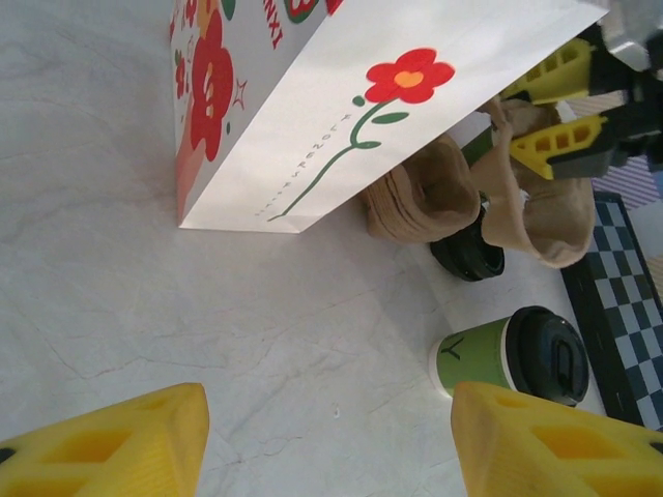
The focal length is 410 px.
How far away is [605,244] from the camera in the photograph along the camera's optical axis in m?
0.599

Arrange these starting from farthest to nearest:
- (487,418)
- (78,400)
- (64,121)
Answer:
1. (64,121)
2. (78,400)
3. (487,418)

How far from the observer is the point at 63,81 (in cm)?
30.9

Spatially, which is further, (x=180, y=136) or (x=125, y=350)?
(x=180, y=136)

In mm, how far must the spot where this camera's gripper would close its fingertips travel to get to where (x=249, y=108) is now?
157

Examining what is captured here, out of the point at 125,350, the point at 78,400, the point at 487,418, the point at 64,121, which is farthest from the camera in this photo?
the point at 64,121

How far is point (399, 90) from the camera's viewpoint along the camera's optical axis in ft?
0.642

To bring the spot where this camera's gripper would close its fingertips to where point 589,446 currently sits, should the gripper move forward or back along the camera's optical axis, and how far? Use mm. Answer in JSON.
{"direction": "back", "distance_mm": 25}

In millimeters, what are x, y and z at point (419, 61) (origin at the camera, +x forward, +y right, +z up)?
(177, 41, 82)

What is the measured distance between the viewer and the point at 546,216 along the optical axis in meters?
0.317

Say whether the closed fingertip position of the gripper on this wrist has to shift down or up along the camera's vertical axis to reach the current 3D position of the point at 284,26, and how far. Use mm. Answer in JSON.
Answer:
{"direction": "up", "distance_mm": 130}

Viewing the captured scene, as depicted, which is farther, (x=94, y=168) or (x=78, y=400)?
(x=94, y=168)

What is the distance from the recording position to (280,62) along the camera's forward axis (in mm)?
175

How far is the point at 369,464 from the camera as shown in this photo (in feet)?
1.124

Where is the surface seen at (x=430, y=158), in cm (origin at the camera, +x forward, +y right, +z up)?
(41.1, 10.6, 9.2)

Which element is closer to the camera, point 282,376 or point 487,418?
point 487,418

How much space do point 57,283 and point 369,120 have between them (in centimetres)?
22.6

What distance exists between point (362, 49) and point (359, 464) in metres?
0.314

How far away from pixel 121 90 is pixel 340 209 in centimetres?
21.9

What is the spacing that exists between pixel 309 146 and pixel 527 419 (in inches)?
7.52

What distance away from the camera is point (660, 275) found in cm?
68.5

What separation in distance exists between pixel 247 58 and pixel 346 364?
26.0cm

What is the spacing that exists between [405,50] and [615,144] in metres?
0.154

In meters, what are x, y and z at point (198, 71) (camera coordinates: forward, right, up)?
(0.278, -0.088, 0.123)

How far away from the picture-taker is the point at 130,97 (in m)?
0.332

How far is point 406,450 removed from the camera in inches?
14.36

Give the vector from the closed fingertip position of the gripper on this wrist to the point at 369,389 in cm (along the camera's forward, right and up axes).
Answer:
(27.2, 3.8, -9.0)
